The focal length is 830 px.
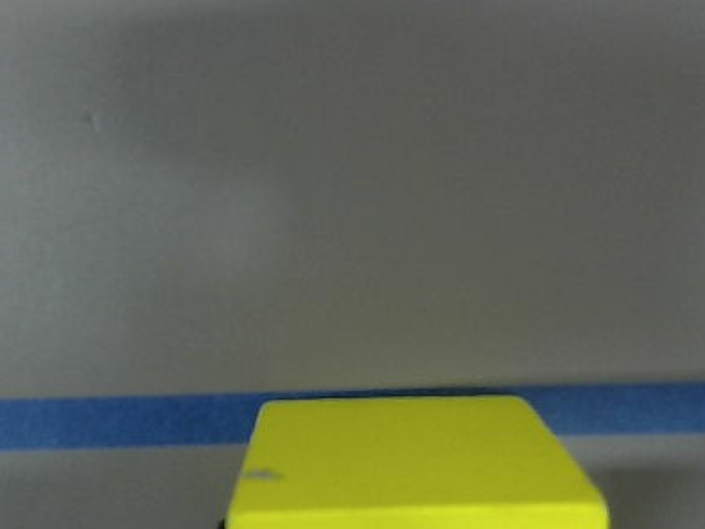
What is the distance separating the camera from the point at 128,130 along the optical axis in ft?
0.493

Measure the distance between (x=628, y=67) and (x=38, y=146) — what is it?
0.354 ft

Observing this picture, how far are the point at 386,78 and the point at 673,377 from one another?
0.078m

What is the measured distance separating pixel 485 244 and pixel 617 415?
0.136 ft

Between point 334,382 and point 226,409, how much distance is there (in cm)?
2.1

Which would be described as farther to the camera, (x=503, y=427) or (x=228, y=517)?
(x=503, y=427)

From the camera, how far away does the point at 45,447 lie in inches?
6.19

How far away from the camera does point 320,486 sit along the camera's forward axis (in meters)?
0.115

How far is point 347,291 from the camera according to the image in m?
0.155

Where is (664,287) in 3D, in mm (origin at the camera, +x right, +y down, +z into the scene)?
(58, 4, 157)

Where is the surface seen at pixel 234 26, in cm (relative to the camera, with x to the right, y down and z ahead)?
(-2.1, -4.3, 14.9)

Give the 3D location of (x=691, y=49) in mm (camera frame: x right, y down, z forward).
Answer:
(61, -39, 151)

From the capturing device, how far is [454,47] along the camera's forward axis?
0.150 m

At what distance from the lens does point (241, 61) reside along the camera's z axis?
0.490 ft

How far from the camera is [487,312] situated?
0.156m

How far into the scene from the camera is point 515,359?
157mm

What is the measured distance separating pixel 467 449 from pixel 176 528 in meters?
0.064

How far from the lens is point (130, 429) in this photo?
0.157m

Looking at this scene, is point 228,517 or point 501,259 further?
point 501,259

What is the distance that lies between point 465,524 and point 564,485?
0.016m

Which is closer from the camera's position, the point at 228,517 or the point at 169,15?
the point at 228,517
